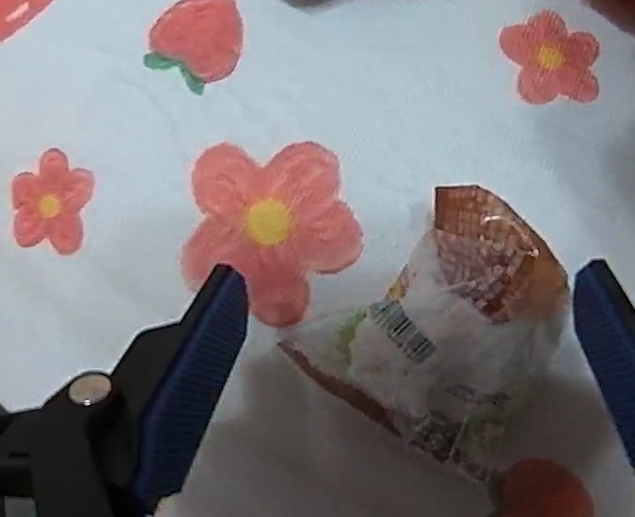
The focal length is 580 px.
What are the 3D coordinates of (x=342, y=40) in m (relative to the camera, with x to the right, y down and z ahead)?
(0.007, -0.069, 0.174)

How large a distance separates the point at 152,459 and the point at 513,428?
111 millimetres

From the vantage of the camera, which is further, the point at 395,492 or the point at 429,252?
the point at 395,492

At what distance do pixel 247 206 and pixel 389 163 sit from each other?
0.145 feet

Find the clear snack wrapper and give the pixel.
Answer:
(453, 336)

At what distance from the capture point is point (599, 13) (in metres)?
0.17

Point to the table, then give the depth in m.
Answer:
[310,81], 0.173 m

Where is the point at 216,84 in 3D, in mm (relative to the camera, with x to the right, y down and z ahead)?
(-33, -54, 176)

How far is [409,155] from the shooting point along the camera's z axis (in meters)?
0.17

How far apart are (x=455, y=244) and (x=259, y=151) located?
0.236ft

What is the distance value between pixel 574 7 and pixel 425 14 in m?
0.05

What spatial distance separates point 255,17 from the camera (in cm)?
17.8

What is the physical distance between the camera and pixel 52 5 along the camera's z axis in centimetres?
18.8

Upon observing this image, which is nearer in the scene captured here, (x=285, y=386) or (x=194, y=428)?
(x=194, y=428)

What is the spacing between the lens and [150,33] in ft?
0.59

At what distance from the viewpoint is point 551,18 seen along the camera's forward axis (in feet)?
0.55

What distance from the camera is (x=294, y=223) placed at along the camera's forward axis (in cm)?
16.9

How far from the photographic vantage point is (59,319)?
0.569 feet

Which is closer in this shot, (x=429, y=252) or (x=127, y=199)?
(x=429, y=252)
